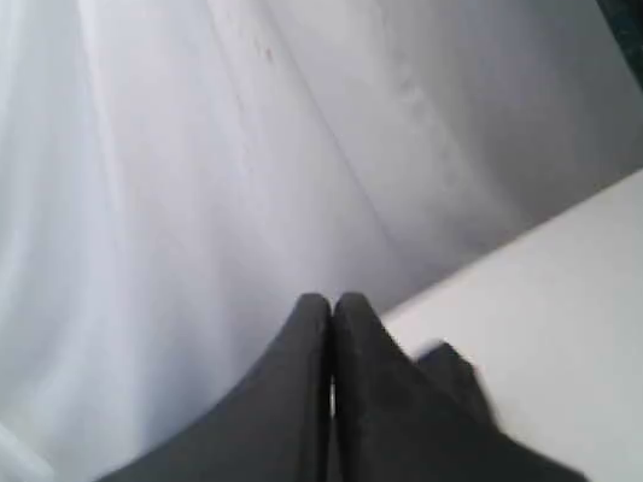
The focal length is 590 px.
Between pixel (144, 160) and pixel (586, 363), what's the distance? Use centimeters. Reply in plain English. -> The distance separating pixel (144, 160) and pixel (586, 363) is roughly 48.1 cm.
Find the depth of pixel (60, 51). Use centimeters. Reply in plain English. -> The z-distance from the camera to pixel (60, 51) is 64.8 cm.
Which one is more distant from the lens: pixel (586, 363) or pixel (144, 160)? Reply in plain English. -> Measured from the camera, the farther of pixel (586, 363) and pixel (144, 160) is pixel (144, 160).
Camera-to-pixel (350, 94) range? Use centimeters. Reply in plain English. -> The depth of pixel (350, 94) is 80.4 cm.
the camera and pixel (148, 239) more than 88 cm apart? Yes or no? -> no
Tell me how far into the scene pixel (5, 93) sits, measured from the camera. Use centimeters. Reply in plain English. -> Pixel (5, 93) appears at a camera distance of 62.7 cm.
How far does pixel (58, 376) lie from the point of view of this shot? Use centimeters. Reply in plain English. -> Pixel (58, 376) sits 67.6 cm from the camera.
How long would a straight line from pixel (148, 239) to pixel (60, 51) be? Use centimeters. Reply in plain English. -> The estimated distance from pixel (60, 51) to pixel (148, 239) is 22.8 cm.
